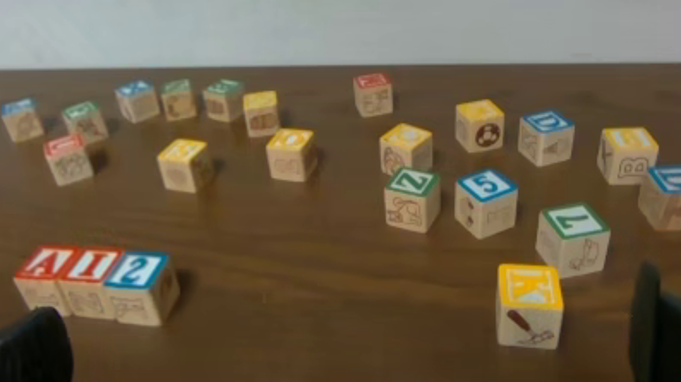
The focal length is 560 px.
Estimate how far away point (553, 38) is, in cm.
58.1
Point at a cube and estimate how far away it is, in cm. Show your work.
Position in the image: (484, 189)
Endpoints: (486, 170), (486, 237)
Apparent size = 237 − 170 = 67 px
True size ≈ 4.4 cm
Depth = focal length × true size / apparent size = 560 × 4.4 / 67 = 36.8 cm
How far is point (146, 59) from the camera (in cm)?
68.6
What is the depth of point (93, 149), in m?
0.518
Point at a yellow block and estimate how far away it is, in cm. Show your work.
Position in the image: (529, 288)
Endpoints: (500, 286), (560, 286)
Apparent size = 560 − 500 = 60 px
True size ≈ 3.0 cm
Depth = focal length × true size / apparent size = 560 × 3.0 / 60 = 28.0 cm
